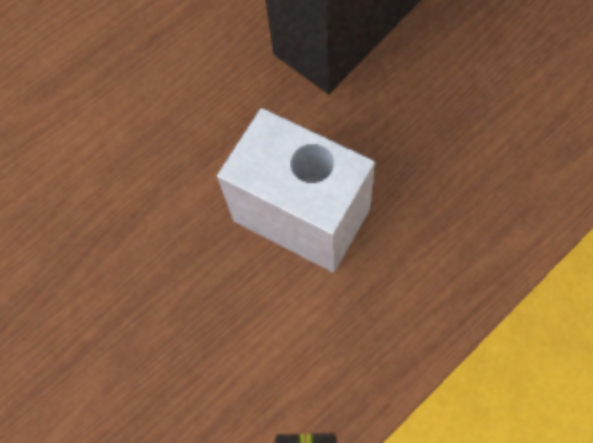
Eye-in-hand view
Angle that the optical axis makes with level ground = 69°
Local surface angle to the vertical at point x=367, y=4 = 0°
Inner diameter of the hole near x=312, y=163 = 2.8 centimetres
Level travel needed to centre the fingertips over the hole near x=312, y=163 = 19.3 centimetres
